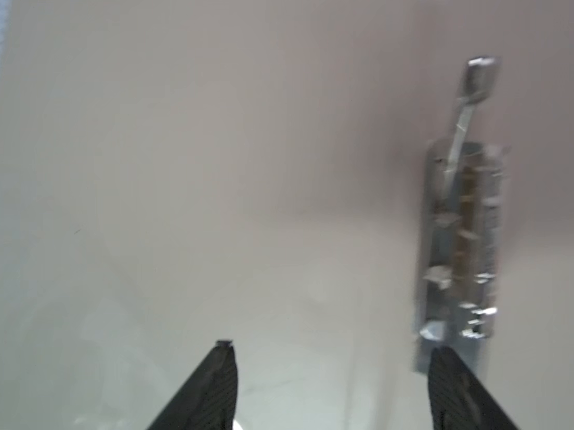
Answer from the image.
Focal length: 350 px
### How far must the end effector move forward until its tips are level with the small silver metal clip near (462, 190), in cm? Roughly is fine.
7 cm.

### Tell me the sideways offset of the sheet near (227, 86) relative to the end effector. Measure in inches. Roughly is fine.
Left by 2 in.

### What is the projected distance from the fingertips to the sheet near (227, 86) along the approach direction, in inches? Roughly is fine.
5 in.

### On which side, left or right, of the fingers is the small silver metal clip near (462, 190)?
Right.

